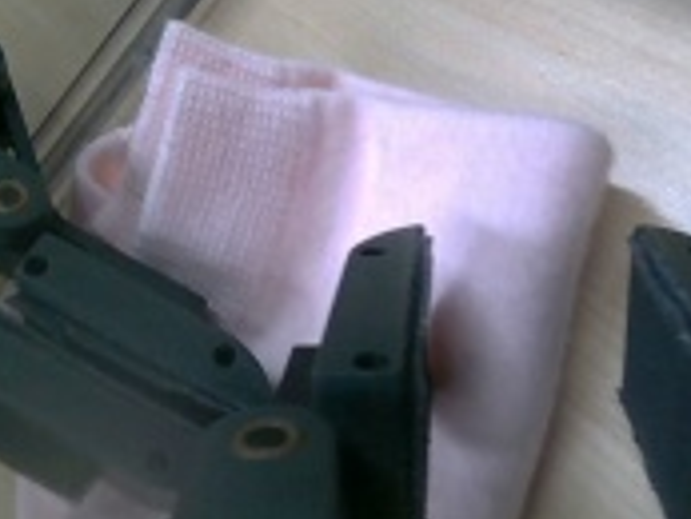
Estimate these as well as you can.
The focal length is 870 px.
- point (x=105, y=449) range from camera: 0.100 metres
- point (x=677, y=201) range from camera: 0.113 metres
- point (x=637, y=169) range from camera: 0.118 metres
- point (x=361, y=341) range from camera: 0.075 metres
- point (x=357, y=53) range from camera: 0.161 metres
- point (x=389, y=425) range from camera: 0.069 metres
